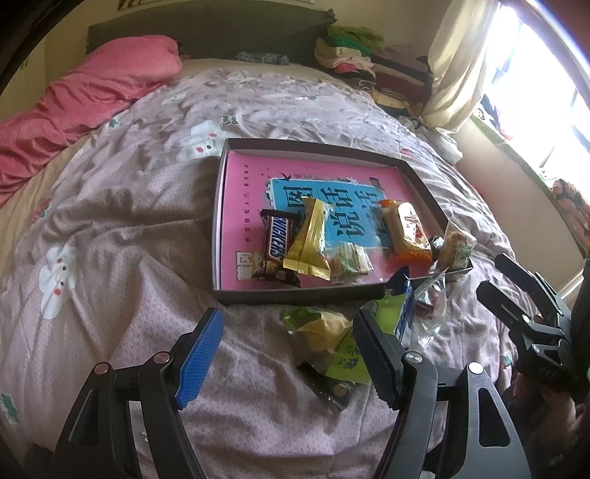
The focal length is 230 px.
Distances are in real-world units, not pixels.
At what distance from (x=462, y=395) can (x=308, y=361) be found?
4.87 inches

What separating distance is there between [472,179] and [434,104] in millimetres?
646

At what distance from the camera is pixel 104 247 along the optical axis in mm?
178

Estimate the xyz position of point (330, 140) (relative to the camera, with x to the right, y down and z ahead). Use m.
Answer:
(0.081, -0.223, 0.413)

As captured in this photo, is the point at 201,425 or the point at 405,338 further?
the point at 405,338

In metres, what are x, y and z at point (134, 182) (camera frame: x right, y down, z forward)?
(-0.175, -0.079, 0.203)

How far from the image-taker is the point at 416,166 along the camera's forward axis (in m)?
0.424

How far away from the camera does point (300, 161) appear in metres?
0.319

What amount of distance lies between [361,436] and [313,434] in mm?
41

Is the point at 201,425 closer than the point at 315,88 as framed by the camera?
Yes

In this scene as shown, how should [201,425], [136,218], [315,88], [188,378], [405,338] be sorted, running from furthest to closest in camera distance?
[315,88], [136,218], [405,338], [201,425], [188,378]

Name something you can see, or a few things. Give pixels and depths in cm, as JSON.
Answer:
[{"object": "quilt", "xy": [110, 258], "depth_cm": 17.5}, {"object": "green packet", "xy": [346, 353], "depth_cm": 15.2}, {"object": "tray", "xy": [295, 296], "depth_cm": 17.4}]

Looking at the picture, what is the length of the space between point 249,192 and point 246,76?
729 millimetres

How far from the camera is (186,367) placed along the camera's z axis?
6.6cm

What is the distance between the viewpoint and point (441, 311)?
18.3 centimetres

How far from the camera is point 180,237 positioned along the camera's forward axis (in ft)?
0.661

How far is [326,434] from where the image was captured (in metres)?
0.129

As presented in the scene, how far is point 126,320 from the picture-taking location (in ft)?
0.478
